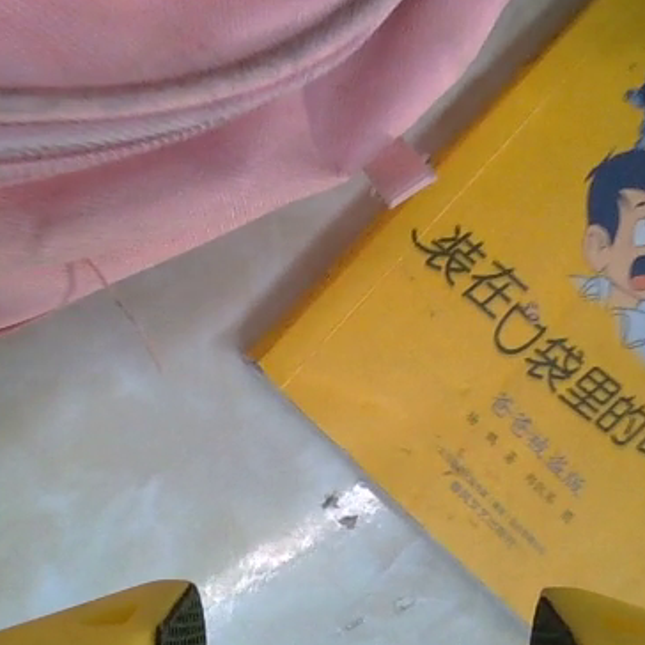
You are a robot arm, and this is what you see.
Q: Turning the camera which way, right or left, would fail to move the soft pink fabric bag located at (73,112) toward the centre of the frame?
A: right
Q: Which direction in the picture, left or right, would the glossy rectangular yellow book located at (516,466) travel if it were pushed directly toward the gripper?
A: left
